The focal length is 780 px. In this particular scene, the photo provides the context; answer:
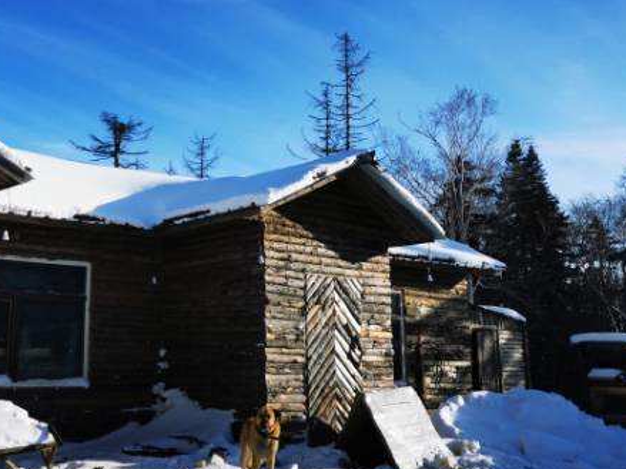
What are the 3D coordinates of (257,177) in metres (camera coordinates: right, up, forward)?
(-1.02, 1.04, 14.09)

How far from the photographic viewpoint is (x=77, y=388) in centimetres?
1266

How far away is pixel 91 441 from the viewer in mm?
12594

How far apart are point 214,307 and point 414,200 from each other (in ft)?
13.3

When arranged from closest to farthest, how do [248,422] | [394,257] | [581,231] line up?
1. [248,422]
2. [394,257]
3. [581,231]

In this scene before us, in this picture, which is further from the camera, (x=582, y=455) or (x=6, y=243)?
(x=582, y=455)

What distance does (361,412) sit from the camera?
480 inches

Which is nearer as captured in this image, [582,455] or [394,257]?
[582,455]

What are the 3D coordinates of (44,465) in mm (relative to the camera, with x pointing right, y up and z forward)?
(-3615, -3114, 10361)

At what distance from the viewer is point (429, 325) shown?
18.7 metres

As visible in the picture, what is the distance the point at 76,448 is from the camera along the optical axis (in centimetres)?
1207

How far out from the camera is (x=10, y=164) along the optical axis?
8878mm

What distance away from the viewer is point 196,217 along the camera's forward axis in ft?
41.2

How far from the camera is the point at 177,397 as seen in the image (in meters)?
13.6

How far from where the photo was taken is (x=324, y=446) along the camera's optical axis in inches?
503

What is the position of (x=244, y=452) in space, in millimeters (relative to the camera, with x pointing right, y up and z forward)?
(-828, -2579, 9369)

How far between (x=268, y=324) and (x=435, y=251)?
23.1 feet

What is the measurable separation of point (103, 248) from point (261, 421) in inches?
216

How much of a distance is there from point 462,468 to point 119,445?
17.4 feet

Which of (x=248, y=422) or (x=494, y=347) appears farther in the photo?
(x=494, y=347)

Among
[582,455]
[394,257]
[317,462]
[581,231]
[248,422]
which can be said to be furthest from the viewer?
[581,231]

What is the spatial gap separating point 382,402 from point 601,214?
30666 millimetres

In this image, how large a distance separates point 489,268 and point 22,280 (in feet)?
38.1
